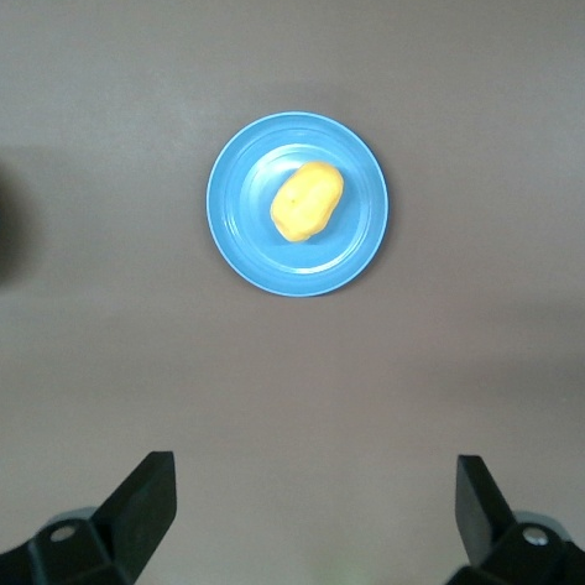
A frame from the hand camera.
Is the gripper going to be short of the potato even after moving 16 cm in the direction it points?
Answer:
Yes.
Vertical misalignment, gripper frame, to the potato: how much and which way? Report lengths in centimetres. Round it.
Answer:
Up by 11 cm.
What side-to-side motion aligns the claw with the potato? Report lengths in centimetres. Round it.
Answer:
Left by 3 cm.
